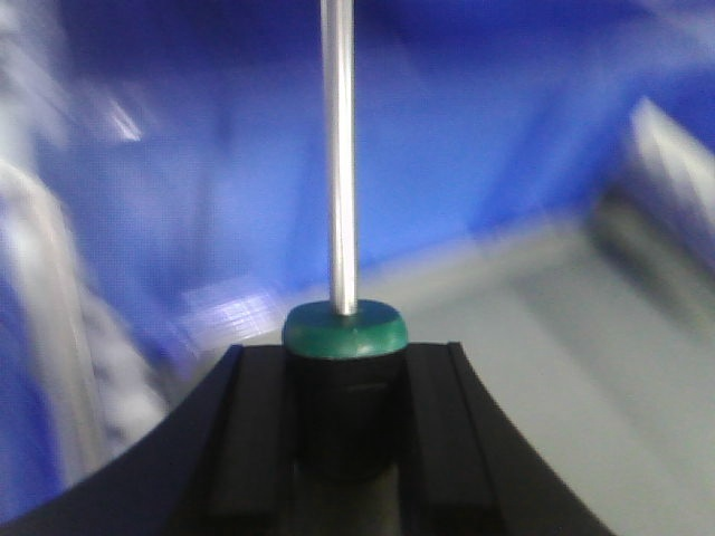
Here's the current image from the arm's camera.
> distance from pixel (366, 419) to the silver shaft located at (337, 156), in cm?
5.3 centimetres.
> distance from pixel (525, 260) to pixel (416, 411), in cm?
30.5 centimetres.
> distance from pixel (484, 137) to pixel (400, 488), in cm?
22.2 centimetres.
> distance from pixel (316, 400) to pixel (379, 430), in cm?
1.4 centimetres.
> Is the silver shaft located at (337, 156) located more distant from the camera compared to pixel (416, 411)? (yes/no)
Yes.
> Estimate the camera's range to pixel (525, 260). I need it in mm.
377 millimetres.
